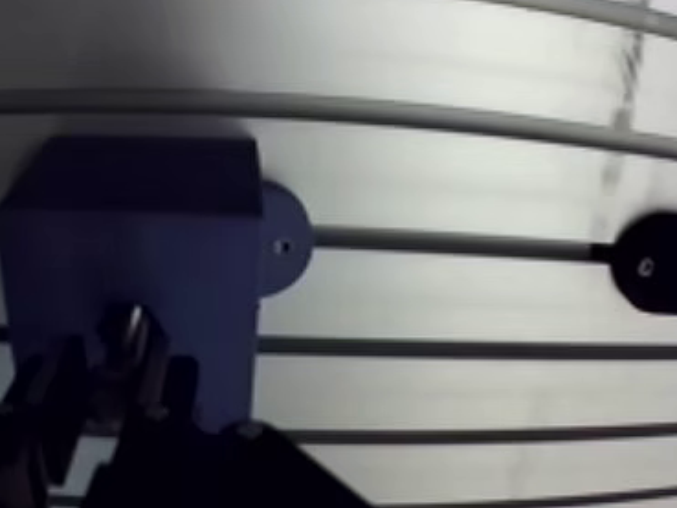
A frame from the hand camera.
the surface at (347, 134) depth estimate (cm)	25.2
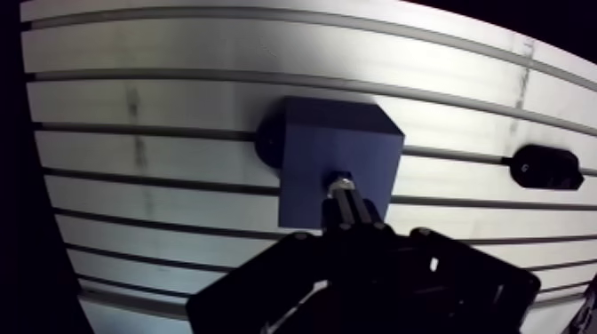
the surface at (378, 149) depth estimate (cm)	20.7
